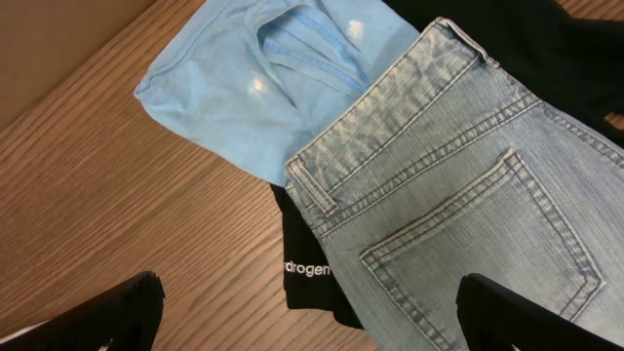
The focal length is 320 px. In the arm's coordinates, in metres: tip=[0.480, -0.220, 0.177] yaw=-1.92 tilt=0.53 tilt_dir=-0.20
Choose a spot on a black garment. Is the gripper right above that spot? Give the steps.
Black garment: pixel (305, 255)
Going straight down, the gripper lands at: (326, 237)
Gap right in the image ≈ -0.018 m
Gap up in the image ≈ -0.017 m
Image right, in the arm's axes = (cos(yaw), sin(yaw)) = (cos(-1.92), sin(-1.92)) = (-0.342, -0.940)
Image up, in the arm's axes = (-sin(yaw), cos(yaw)) = (0.940, -0.342)
Move = gap right × image right + gap up × image up = -0.018 × (-0.342, -0.940) + (-0.017) × (0.940, -0.342) = (-0.010, 0.023) m
Goal = tip + move = (0.480, -0.220) + (-0.010, 0.023) = (0.470, -0.197) m
Distance to move = √((-0.010)² + 0.023²) = 0.025 m
Lined up (within 0.02 m)? 0.025 ≥ 0.02, so no
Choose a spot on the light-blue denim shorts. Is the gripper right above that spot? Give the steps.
Light-blue denim shorts: pixel (468, 175)
Going straight down, the gripper lands at: (326, 237)
Gap right in the image ≈ 0.101 m
Gap up in the image ≈ 0.045 m
Image right, in the arm's axes = (cos(yaw), sin(yaw)) = (cos(-1.92), sin(-1.92)) = (-0.342, -0.940)
Image up, in the arm's axes = (-sin(yaw), cos(yaw)) = (0.940, -0.342)
Move = gap right × image right + gap up × image up = 0.101 × (-0.342, -0.940) + 0.045 × (0.940, -0.342) = (0.008, -0.110) m
Goal = tip + move = (0.480, -0.220) + (0.008, -0.110) = (0.488, -0.330) m
Distance to move = √(0.008² + (-0.110)²) = 0.110 m
Lined up (within 0.02 m)? 0.110 ≥ 0.02, so no
